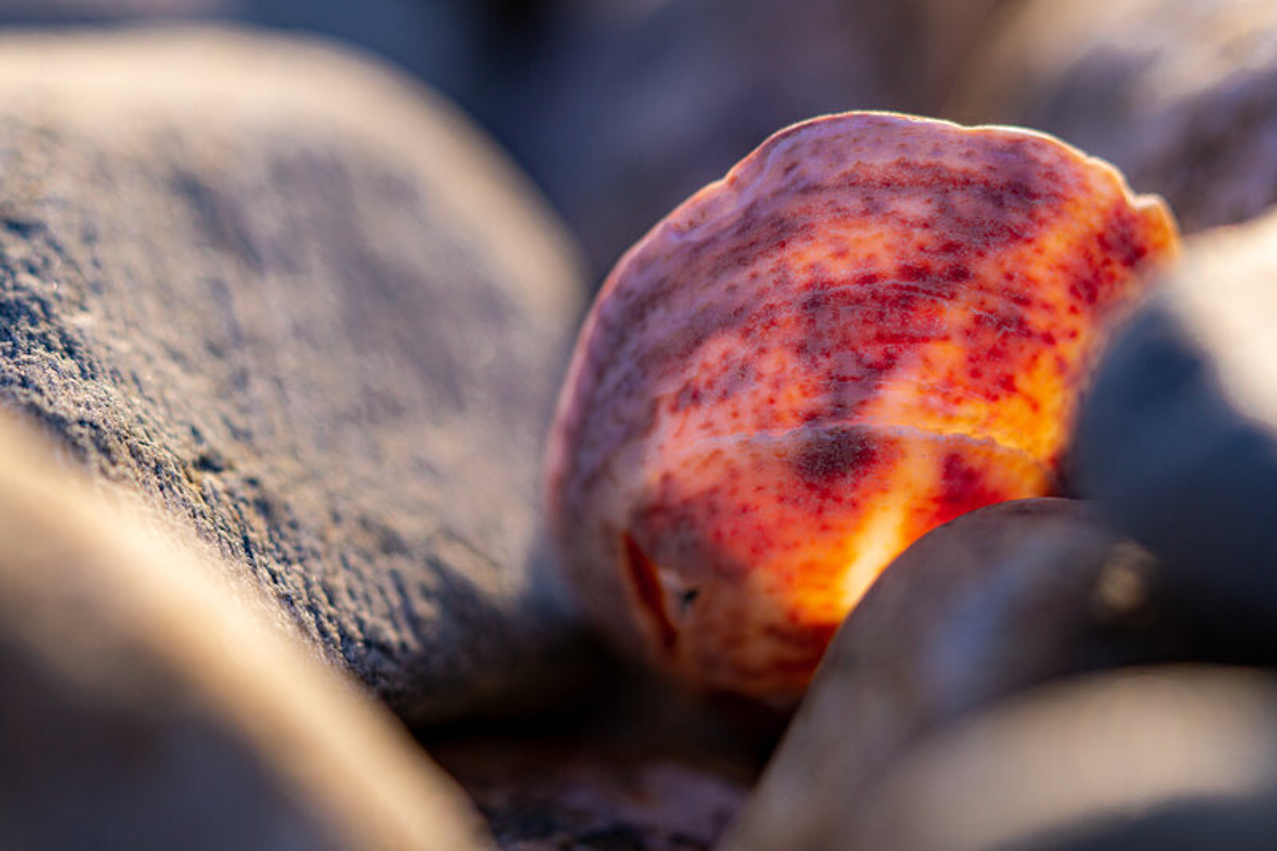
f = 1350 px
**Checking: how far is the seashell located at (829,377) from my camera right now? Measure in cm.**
5.4 centimeters.

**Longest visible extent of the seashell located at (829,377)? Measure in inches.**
1.1 inches.

